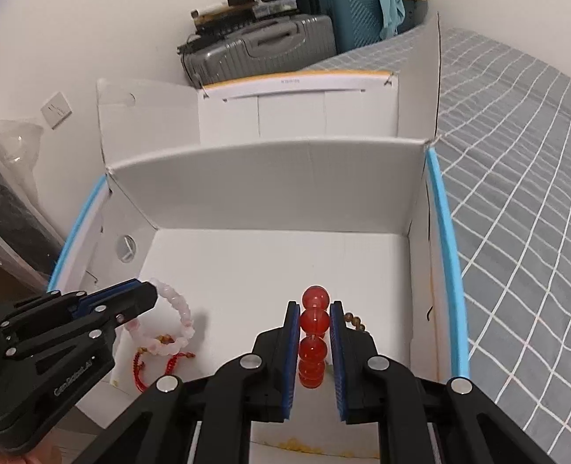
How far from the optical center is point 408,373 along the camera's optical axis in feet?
0.215

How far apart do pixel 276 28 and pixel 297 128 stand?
471 millimetres

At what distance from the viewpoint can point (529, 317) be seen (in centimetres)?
17.9

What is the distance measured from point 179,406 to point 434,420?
0.243ft

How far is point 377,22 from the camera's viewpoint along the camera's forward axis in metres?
0.708

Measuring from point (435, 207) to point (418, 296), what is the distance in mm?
84

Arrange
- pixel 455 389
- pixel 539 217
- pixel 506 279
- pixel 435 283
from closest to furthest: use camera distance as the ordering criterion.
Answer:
pixel 455 389 → pixel 435 283 → pixel 506 279 → pixel 539 217

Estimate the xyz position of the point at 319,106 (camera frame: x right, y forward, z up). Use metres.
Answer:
(0.051, 0.399, 0.200)

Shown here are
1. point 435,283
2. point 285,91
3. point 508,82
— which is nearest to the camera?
point 435,283

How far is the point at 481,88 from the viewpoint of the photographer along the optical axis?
1.564ft

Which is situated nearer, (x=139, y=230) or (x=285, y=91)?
(x=139, y=230)

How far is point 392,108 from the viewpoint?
1.199ft

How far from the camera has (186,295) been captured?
290mm

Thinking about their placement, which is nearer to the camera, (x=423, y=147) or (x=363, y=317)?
(x=423, y=147)

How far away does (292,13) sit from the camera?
26.41 inches

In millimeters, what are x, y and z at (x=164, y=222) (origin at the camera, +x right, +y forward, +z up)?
(-165, 343, 14)

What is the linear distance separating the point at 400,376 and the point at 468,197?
0.316m

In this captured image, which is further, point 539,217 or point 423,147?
point 539,217

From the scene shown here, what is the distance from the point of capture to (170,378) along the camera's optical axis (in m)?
0.067

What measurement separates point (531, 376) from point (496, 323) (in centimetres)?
7.0

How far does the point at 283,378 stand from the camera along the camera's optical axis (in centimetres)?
7.3

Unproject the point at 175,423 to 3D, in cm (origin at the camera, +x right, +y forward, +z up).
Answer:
(-3.1, 5.5, -5.0)

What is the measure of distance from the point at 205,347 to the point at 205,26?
0.851 m
